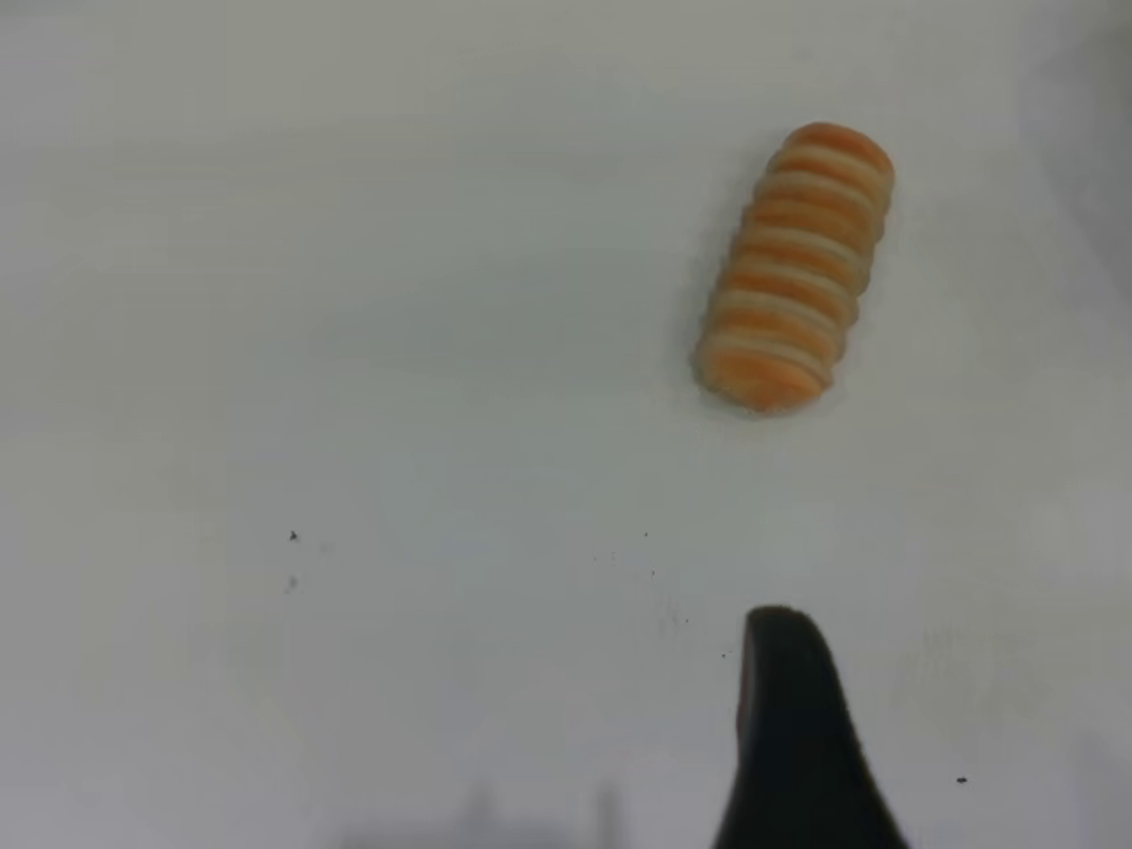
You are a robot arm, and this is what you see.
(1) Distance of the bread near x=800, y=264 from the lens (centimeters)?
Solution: The camera is 48.9 cm from the bread near x=800, y=264.
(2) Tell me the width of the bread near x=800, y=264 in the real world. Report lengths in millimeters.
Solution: Maybe 63 mm.
